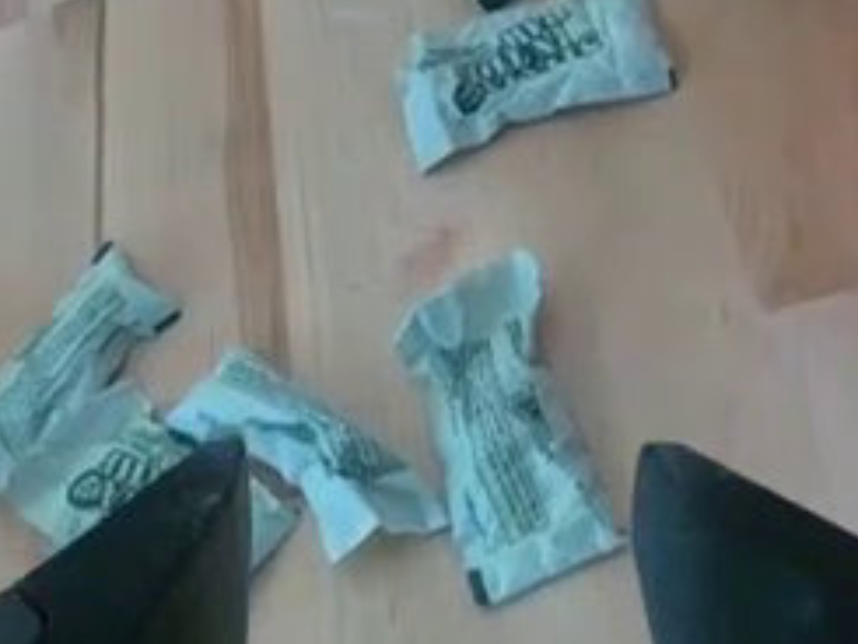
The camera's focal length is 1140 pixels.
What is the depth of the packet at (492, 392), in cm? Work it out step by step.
Real size: about 5.5 cm
Edge pixels: (459, 282), (550, 580)
Size in pixels = sqrt((550 - 459)^2 + (580 - 282)^2) = 312 px
Distance from the camera = focal length * real size / size in pixels = 1140 * 5.5 / 312 = 20.1 cm
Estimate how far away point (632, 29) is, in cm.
22.6
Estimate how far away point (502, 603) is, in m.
0.187
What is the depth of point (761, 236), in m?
0.200
